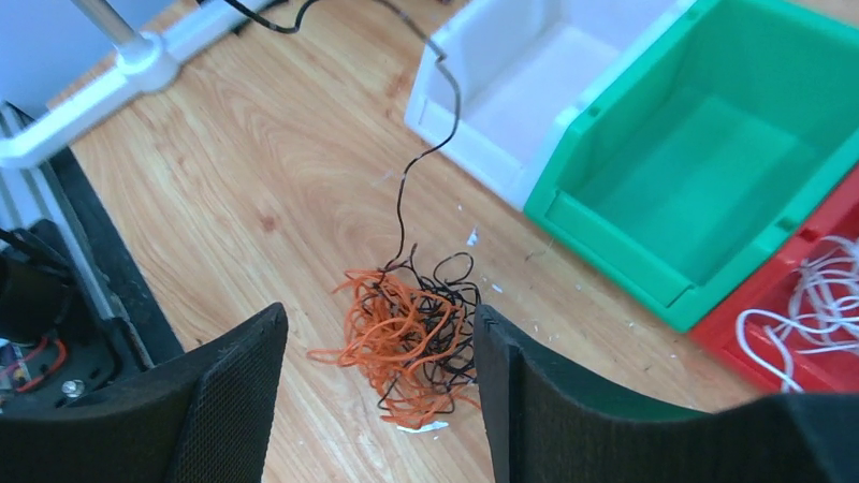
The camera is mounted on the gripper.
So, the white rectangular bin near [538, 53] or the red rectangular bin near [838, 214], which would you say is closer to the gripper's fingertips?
red rectangular bin
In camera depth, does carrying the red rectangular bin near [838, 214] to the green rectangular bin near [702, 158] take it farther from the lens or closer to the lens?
farther
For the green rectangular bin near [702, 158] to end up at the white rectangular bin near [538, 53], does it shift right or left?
left
